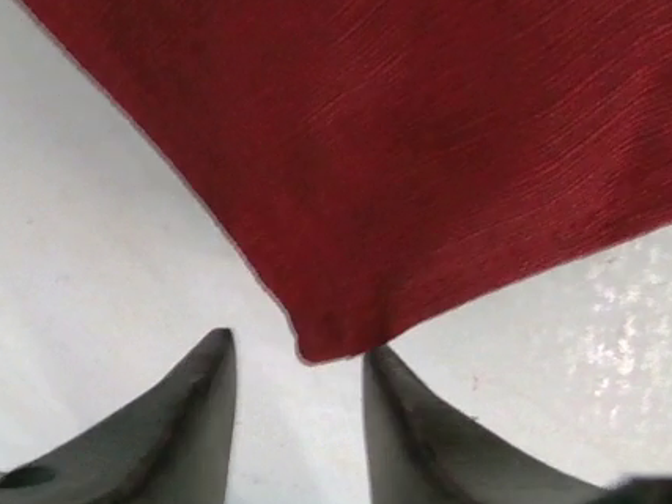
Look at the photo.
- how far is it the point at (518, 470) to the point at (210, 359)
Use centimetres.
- 6.5 cm
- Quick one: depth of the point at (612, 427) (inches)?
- 6.4 in
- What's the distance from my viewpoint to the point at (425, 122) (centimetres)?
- 11.2 cm
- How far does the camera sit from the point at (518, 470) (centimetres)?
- 7.8 cm
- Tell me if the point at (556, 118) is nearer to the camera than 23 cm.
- yep
